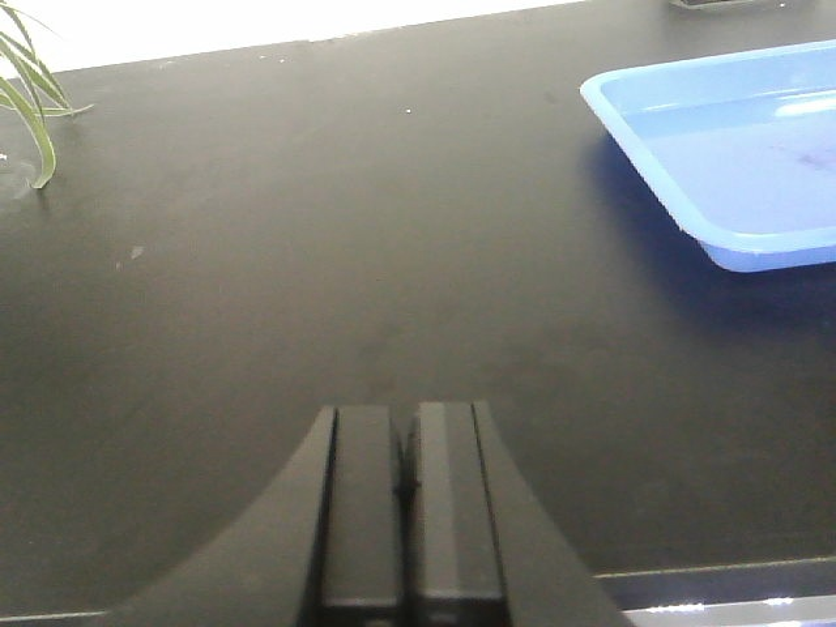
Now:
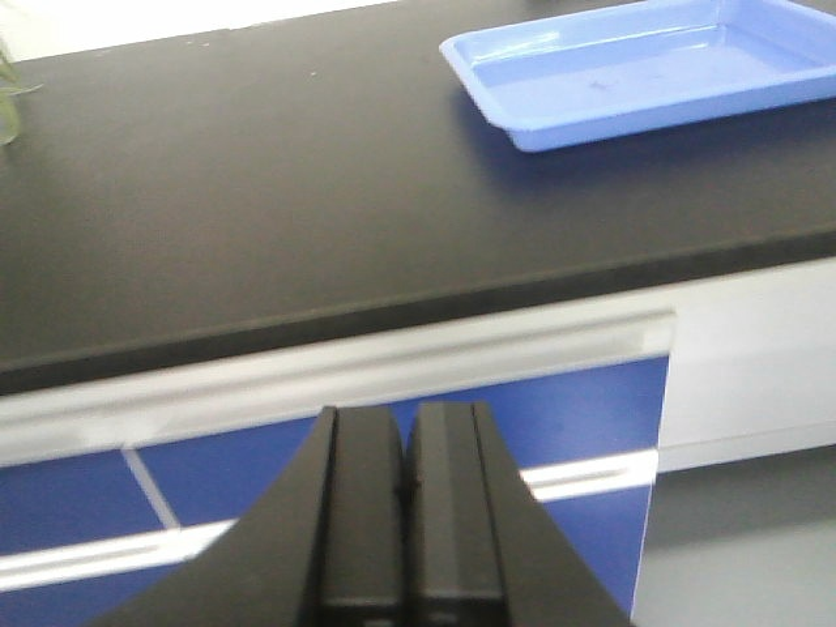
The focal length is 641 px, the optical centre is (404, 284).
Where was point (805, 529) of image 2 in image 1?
out of view
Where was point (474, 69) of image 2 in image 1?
[629, 122]
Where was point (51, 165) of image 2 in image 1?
[85, 226]
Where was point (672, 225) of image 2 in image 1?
out of view
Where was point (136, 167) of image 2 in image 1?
[185, 241]
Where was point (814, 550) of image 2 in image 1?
out of view
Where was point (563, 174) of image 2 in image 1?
[797, 324]
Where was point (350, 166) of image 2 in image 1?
[465, 270]
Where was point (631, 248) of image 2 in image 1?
out of view
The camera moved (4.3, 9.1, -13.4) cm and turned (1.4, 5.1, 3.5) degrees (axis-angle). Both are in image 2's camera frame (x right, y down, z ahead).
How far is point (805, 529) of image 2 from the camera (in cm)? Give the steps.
Same point in image 1: out of view, so can't triangulate
Depth ≈ 104.3 cm
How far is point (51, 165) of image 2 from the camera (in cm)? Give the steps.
Same point in image 1: (85, 226)
Lens distortion: small
Corrected for the turn = (85, 226) rotated by (-1.4, -5.1, -3.5) degrees = (8, 262)
Shift in y = 262 − 165 = 97 px
Pixels from centre = 262 − 284 = -22 px
Depth = (focal length × move down − pixels from centre × move ahead) / shift = (641 × 9.1 − (-22) × (-13.4)) / 97 = (5833.1 − 294.8) / 97 = 5538.3 / 97 = 57.1 cm
